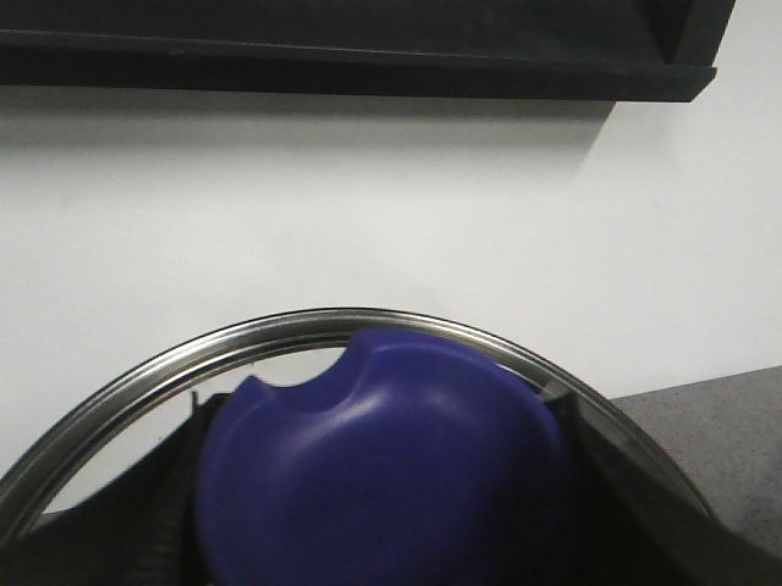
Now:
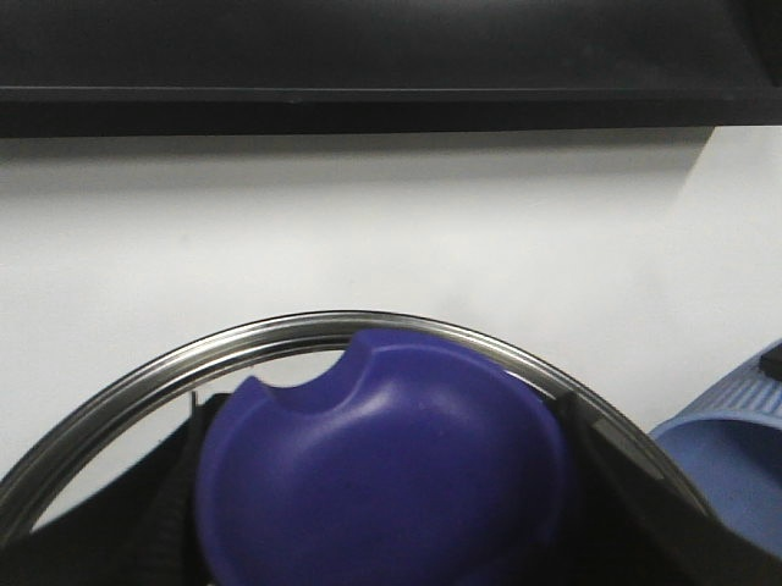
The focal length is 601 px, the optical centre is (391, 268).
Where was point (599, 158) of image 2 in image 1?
[505, 129]
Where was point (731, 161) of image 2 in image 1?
[630, 136]
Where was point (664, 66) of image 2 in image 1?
[562, 37]
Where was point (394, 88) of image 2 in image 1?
[286, 45]
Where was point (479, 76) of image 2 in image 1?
[377, 37]
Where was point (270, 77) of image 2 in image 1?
[149, 26]
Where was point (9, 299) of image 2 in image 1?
out of view
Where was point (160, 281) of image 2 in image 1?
[40, 246]
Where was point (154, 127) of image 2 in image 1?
[16, 75]
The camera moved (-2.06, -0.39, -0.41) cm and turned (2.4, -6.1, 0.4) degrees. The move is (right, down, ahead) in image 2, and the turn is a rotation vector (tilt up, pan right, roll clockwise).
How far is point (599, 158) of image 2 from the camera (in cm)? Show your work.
Same point in image 1: (505, 129)
Lens distortion: small
Without the rotation = (505, 129) rotated by (-2.4, 6.1, -0.4) degrees = (571, 151)
Disparity in x = 571 - 599 = -28 px
Pixels from centre = 571 - 391 = 180 px
Depth = (focal length · move right - pixels from centre · move ahead) / disparity = (601 · (-2.06) - 180 · (-0.41)) / (-28) = (-1238.06 - (-73.8)) / (-28) = -1164.26 / (-28) = 41.6 cm
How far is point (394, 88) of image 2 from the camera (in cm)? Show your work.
Same point in image 1: (286, 45)
Lens distortion: small
Without the rotation = (286, 45) rotated by (-2.4, 6.1, -0.4) degrees = (351, 76)
Disparity in x = 351 - 394 = -43 px
Pixels from centre = 351 - 391 = -40 px
Depth = (focal length · move right - pixels from centre · move ahead) / disparity = (601 · (-2.06) - (-40) · (-0.41)) / (-43) = (-1238.06 - 16.4) / (-43) = -1254.46 / (-43) = 29.2 cm
